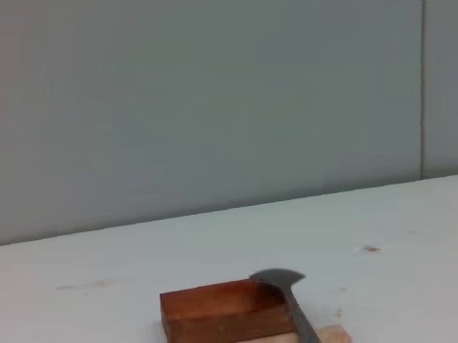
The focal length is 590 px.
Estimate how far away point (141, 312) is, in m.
0.313
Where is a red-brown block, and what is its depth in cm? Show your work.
Location: (226, 312)
Opposite edges: (163, 323), (285, 303)
Span in the image = √((285 − 163)² + (323 − 303)²) = 124 px
Actual span ≈ 5.9 cm
Depth = focal length × actual span ÷ span in the image = 590 × 5.9 ÷ 124 = 28.1 cm
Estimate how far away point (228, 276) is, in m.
0.343
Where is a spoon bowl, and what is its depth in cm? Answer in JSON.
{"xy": [279, 277], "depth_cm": 32.2}
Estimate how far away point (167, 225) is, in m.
0.429
